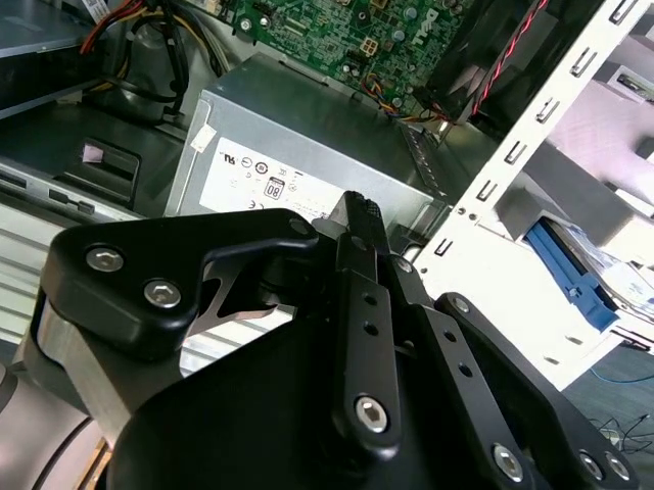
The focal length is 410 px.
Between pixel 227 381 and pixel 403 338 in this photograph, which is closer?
pixel 227 381

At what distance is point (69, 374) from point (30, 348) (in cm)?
1.5

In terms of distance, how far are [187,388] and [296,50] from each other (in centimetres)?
30.0

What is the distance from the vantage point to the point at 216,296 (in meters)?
0.097

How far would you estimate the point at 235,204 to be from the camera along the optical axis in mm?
225

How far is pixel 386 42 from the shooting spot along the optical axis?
0.299m

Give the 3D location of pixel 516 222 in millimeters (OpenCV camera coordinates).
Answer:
(175, -19, 370)

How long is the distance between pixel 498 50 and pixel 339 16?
14.3 centimetres

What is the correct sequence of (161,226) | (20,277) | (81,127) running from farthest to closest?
1. (20,277)
2. (81,127)
3. (161,226)

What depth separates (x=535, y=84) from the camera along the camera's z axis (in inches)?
7.03

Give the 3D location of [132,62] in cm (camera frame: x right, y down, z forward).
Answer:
(-15.8, -14.7, 32.7)

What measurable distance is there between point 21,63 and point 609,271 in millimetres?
423

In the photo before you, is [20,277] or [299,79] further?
[20,277]

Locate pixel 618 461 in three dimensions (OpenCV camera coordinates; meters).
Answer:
(0.058, 0.043, 0.079)

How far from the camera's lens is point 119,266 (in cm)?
7.5

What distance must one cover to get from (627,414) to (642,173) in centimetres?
198.9

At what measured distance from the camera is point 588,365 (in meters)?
0.507

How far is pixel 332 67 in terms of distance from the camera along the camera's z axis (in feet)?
1.035

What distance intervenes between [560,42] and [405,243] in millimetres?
115

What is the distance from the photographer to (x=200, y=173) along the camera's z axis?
0.707ft

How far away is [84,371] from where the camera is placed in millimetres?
73

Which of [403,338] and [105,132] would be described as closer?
[403,338]

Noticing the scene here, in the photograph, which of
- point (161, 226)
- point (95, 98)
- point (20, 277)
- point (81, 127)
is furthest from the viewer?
point (20, 277)
